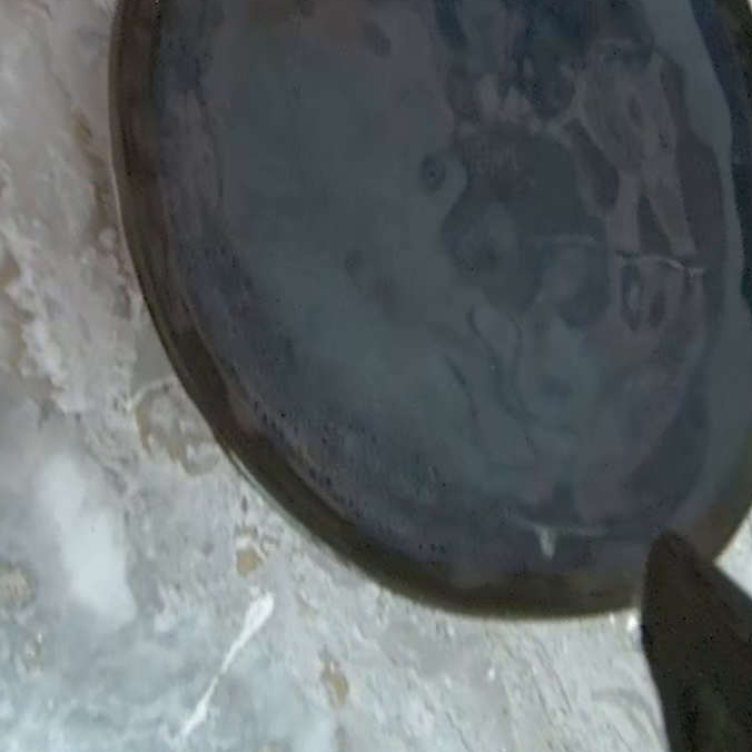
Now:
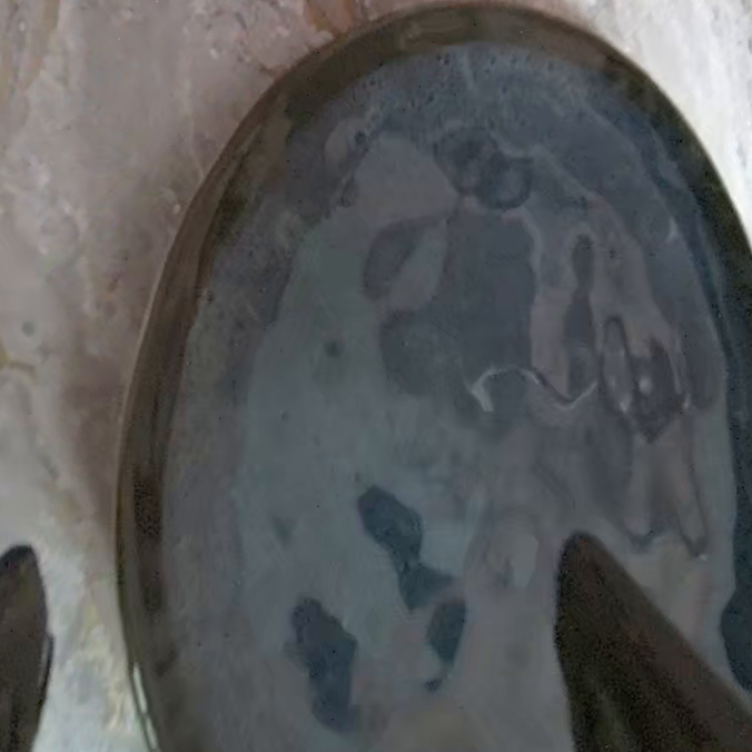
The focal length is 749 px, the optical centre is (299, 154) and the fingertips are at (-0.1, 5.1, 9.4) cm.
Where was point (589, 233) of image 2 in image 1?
out of view
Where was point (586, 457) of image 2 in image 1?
[572, 167]
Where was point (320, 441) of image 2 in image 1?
[297, 96]
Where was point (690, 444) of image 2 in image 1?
[683, 174]
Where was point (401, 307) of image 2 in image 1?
out of view
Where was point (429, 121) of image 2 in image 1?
out of view
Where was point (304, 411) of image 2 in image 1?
[280, 66]
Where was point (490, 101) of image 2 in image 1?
out of view
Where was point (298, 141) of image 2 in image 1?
out of view
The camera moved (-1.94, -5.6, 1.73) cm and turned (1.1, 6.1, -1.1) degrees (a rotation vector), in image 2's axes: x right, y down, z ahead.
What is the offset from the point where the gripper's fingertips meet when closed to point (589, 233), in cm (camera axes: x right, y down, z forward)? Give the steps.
Match in image 1: out of view, so can't triangulate
Estimated depth: about 17.3 cm
Right of the camera = (x - centre x) * depth / focal length = (589 - 299) * 17.3 / 749 = 6.7 cm
Down from the camera = (y - centre y) * depth / focal length = (233 - 154) * 17.3 / 749 = 1.8 cm
Offset = (right, down, depth) - fingertips = (6.7, 1.8, 17.3) - (-0.1, 5.1, 9.4) = (6.8, -3.3, 7.9) cm
Between the fingers? no
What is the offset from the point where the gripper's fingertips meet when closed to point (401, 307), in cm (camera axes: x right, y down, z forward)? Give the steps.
Match in image 1: out of view, so can't triangulate
Estimated depth: about 14.5 cm
Right of the camera: about 2.0 cm
Down from the camera: about 2.8 cm
Offset = (right, down, depth) - fingertips = (2.0, 2.8, 14.5) - (-0.1, 5.1, 9.4) = (2.1, -2.3, 5.1) cm
Between the fingers? no
